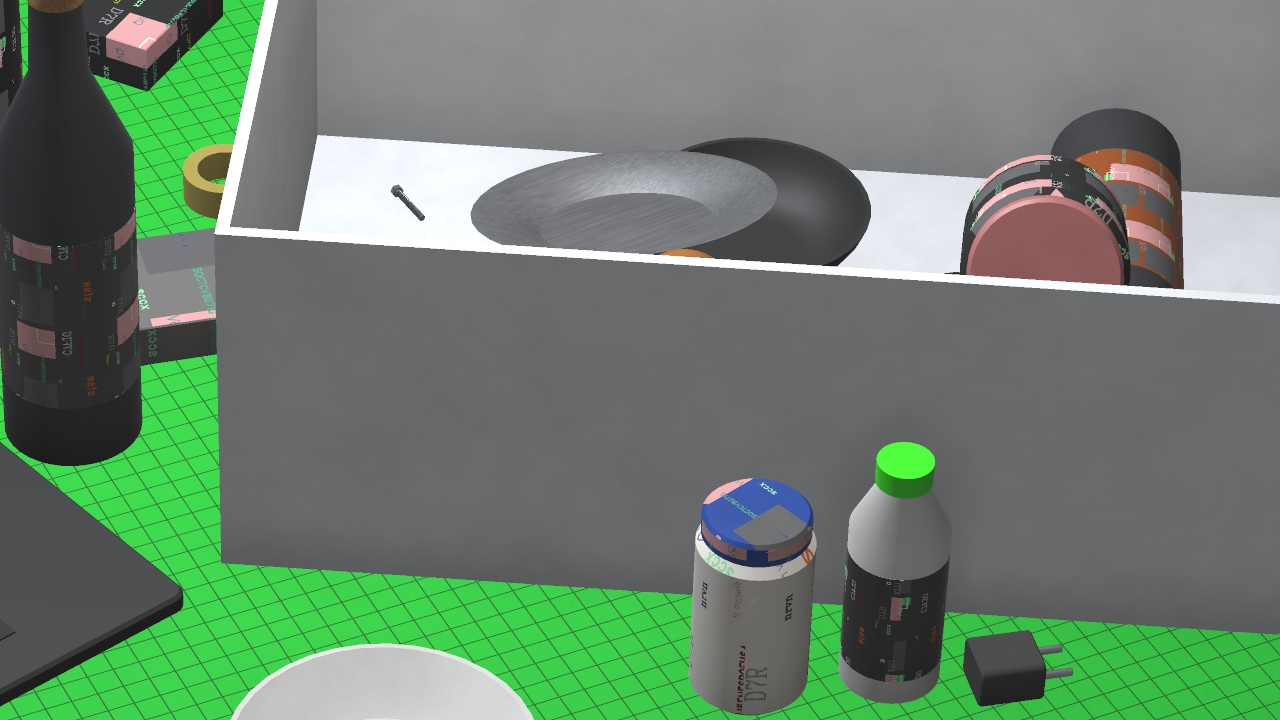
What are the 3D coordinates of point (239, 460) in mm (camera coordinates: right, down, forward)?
(-211, 53, 2817)

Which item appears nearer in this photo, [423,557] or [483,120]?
[423,557]

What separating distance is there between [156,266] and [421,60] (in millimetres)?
219

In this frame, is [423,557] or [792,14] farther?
[792,14]

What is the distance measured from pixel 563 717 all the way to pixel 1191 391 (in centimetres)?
36.6

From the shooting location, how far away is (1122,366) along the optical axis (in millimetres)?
2740

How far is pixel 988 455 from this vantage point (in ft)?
9.127

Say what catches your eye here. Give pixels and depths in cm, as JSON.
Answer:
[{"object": "jar", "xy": [752, 597], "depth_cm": 272.2}, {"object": "bolt", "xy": [406, 201], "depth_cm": 311.3}]

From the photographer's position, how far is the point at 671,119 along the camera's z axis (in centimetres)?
314.6

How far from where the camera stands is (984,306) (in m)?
2.722

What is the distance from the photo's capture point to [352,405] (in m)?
2.790

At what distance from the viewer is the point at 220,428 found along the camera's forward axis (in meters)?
2.805

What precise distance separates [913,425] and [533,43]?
458mm

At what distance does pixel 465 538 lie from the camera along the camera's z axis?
284.0cm

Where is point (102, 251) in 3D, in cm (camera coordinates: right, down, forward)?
(-28.6, -5.8, 284.1)

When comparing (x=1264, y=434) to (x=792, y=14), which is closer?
(x=1264, y=434)

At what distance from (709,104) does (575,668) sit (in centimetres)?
46.3

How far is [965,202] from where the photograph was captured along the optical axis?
313.7cm
